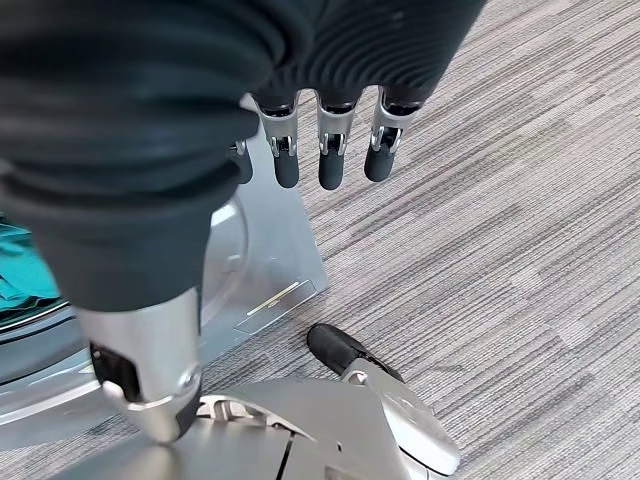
### Point (x=353, y=186) nearer to the lens than point (x=503, y=372)?
no

### Compare the depth of point (x=314, y=271) and point (x=456, y=243); which is closer to the camera?
Point (x=314, y=271) is in front.

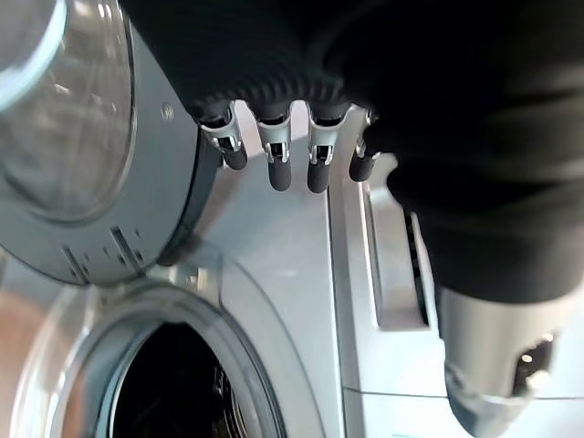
### Point (x=354, y=359) nearer to the lens than point (x=110, y=345)?
yes

### Compare the depth of point (x=310, y=393) and point (x=521, y=22); which is closer to the camera?
Point (x=521, y=22) is in front.

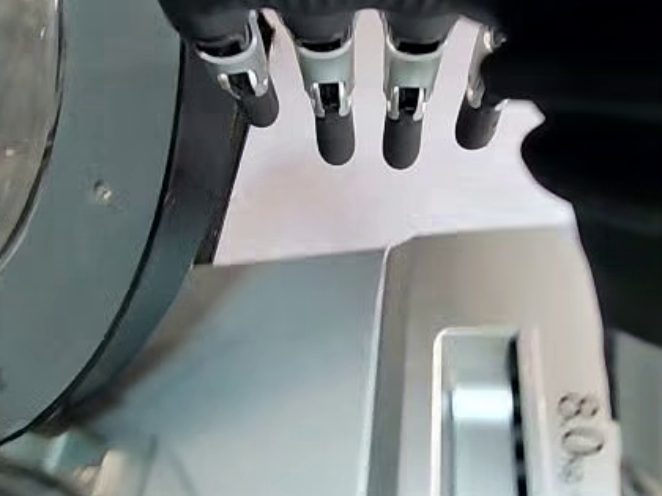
### Point (x=27, y=383) nearer to the lens than point (x=186, y=7)?
no

### Compare the depth of point (x=290, y=274) and point (x=141, y=183); which is closer to the camera?
Point (x=141, y=183) is in front.

